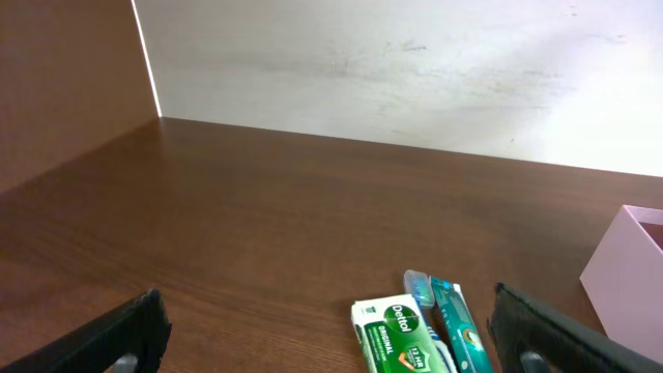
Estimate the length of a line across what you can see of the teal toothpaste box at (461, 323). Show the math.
Real size ≈ 2.3 cm
Opposite edges: (446, 330), (471, 320)
Apparent size = √((471 − 446)² + (330 − 320)²) = 27 px
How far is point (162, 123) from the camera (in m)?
0.726
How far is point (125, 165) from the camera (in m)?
0.553
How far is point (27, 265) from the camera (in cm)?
35.2
